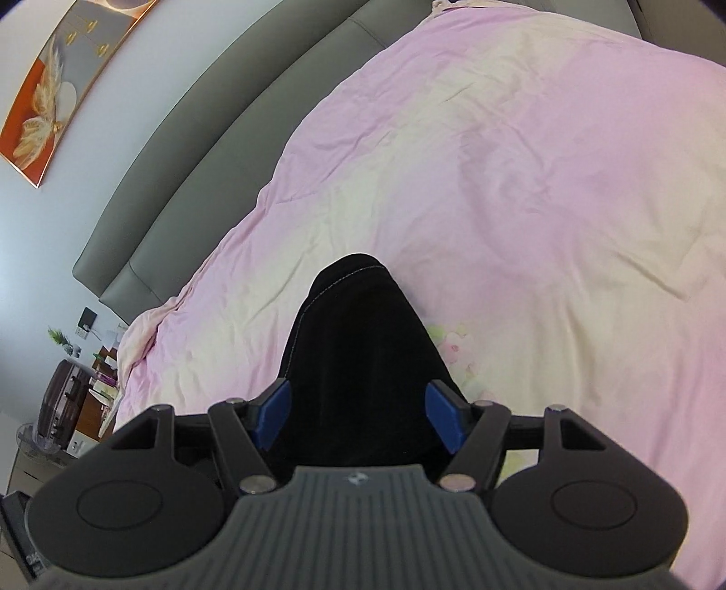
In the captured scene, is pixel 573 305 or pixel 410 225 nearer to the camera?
pixel 573 305

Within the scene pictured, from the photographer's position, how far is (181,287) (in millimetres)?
1221

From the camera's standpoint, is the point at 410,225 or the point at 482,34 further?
the point at 482,34

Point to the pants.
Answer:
[359,318]

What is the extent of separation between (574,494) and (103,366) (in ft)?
7.224

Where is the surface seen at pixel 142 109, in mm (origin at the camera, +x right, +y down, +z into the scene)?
(-895, -828, 1024)

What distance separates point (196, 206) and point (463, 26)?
1035mm

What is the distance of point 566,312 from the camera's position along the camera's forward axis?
223mm

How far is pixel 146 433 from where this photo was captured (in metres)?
0.073

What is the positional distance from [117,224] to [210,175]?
510 millimetres

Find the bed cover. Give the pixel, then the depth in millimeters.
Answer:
(545, 182), 303 millimeters

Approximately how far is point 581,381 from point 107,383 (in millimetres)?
2023

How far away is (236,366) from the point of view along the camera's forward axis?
554 mm

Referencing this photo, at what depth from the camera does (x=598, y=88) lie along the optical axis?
28.8cm

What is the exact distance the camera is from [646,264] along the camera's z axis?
186 millimetres

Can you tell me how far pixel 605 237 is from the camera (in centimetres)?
23.1

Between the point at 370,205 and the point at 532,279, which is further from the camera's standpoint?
the point at 370,205

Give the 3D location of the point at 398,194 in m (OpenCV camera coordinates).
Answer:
(0.054, -0.154, 0.444)

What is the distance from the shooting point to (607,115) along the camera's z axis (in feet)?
0.881
